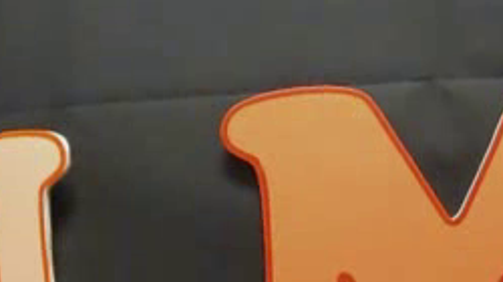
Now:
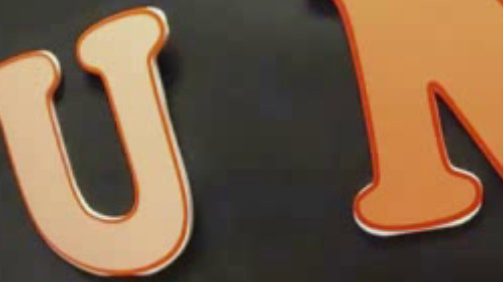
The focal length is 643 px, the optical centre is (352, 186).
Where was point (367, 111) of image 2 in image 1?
out of view
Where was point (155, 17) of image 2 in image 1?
[58, 144]
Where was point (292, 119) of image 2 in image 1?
[183, 281]
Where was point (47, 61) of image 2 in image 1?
out of view
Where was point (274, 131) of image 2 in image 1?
out of view
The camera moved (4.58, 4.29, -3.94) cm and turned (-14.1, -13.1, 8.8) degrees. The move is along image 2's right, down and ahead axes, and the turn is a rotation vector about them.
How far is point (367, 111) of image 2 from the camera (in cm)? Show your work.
In image 1: out of view, so can't triangulate
Depth by eye: about 61.3 cm
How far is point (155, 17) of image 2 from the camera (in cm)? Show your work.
In image 1: (58, 144)
Lens distortion: too large to triangulate
Depth by eye: about 66.7 cm
